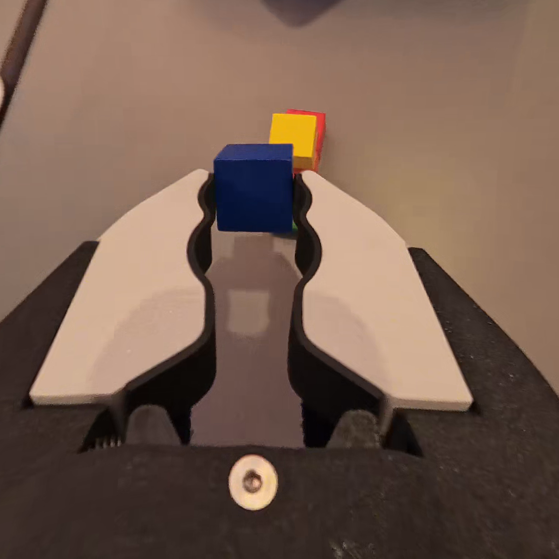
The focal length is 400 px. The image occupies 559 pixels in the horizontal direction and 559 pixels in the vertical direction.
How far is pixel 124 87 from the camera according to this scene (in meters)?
0.281

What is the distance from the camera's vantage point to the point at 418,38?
0.255 m

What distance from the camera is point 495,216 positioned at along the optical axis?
0.251 metres

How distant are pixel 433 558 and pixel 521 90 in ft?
0.939

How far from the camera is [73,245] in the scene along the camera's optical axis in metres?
0.285

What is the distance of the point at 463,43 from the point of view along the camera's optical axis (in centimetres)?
25.2

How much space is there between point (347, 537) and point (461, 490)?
0.051 ft

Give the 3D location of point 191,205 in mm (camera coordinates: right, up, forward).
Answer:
(-24, 21, 104)

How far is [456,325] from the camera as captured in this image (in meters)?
0.081

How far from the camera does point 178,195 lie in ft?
0.352

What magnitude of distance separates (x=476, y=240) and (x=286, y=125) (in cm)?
13.6

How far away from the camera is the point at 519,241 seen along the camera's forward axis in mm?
249

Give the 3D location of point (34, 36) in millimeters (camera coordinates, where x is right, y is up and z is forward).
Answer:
(-208, 207, 293)

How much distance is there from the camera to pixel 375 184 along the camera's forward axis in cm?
26.0

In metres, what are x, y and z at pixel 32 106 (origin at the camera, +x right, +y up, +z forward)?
(-0.199, 0.142, 0.291)
